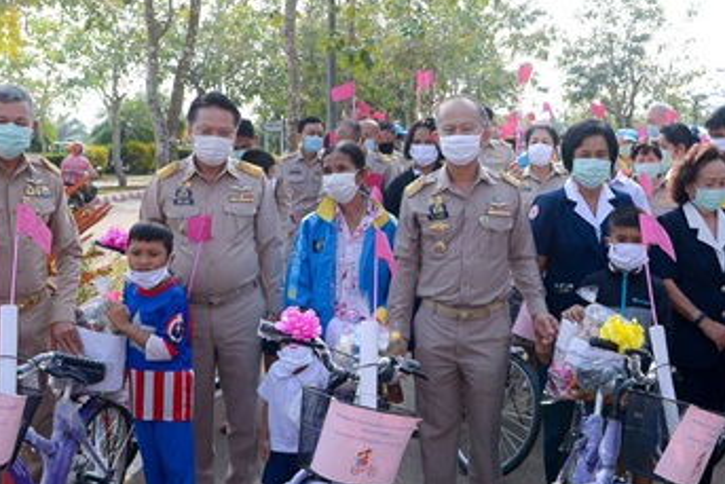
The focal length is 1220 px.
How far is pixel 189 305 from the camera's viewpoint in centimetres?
548

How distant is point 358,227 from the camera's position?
230 inches

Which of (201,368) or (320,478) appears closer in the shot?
(320,478)

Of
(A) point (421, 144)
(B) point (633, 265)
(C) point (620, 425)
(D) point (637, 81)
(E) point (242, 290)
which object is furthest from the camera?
(D) point (637, 81)

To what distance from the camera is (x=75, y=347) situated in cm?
521

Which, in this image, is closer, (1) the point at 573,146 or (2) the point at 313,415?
(2) the point at 313,415

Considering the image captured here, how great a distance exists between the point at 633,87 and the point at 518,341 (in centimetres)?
3304

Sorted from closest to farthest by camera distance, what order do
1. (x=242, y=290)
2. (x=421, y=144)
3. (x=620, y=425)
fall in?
(x=620, y=425) < (x=242, y=290) < (x=421, y=144)

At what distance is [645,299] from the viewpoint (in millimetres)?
5009

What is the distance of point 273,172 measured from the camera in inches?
313

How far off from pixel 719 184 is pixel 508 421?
207 centimetres

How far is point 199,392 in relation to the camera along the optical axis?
18.2 feet

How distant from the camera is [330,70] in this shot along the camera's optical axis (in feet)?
48.2

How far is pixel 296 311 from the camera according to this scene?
453 centimetres

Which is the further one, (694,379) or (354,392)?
(694,379)

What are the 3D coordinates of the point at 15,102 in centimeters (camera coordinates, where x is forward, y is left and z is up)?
(512, 139, 57)

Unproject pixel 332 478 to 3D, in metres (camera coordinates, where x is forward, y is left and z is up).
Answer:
(3.78, 0.09, -0.73)

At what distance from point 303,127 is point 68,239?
4.82m

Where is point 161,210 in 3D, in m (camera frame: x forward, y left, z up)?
(5.60, 0.89, 0.14)

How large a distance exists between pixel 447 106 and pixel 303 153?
450 centimetres

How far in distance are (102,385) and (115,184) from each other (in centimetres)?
3632

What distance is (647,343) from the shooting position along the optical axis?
4901 mm

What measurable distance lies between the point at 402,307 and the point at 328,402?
1.21 meters
